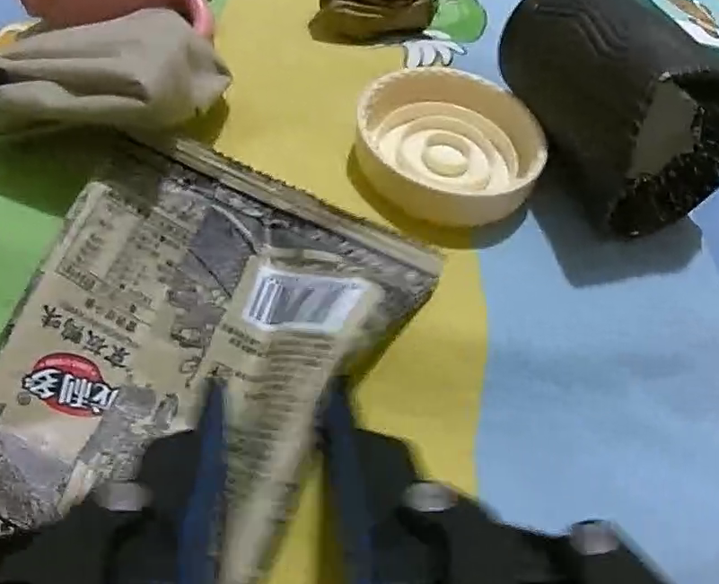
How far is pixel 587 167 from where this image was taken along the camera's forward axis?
5.93 inches

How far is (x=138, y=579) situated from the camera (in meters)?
0.064

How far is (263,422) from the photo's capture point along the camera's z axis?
0.378 ft

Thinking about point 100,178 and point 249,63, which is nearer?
point 100,178

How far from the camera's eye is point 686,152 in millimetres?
160

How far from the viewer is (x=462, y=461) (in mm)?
124

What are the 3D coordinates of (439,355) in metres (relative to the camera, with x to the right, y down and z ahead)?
(0.020, 0.016, 0.138)

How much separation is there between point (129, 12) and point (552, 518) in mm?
214

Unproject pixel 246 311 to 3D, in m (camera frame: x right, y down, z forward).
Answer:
(-0.026, 0.005, 0.126)

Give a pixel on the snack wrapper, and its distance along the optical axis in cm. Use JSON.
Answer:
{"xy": [173, 325], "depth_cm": 12.2}

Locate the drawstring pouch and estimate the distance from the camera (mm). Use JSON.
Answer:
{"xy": [101, 82], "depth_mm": 125}

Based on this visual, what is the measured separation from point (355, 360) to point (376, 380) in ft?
0.036

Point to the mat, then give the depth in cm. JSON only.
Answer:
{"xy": [586, 396], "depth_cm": 13.6}

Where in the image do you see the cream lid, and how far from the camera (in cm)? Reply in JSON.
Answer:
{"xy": [451, 159], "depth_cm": 17.4}

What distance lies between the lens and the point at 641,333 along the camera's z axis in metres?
0.149

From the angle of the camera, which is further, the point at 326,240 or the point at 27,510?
the point at 326,240

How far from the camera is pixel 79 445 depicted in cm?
10.7

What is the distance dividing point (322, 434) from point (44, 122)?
0.387ft

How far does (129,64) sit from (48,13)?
8.1cm

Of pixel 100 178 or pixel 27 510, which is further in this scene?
pixel 100 178

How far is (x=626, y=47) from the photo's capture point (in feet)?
0.434
